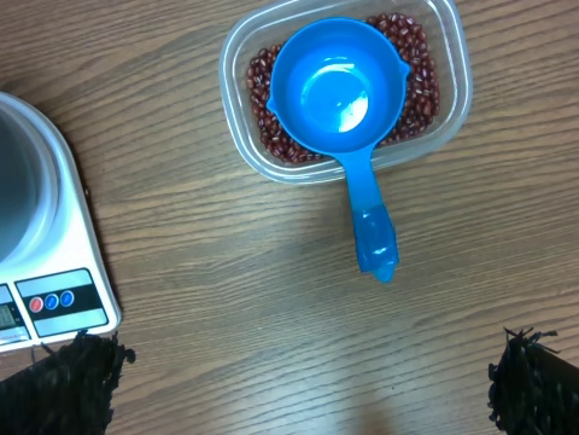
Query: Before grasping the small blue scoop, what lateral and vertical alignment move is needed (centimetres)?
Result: right by 2.0 cm, up by 4.7 cm
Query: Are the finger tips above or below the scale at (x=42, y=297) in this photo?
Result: below
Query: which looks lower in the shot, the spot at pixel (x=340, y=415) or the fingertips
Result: the spot at pixel (x=340, y=415)
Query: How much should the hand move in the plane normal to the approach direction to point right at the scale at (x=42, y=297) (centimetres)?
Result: left by 23.3 cm, down by 13.2 cm
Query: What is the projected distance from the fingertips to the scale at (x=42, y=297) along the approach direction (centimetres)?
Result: around 20.2 cm
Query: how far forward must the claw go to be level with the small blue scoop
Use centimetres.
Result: around 23.9 cm
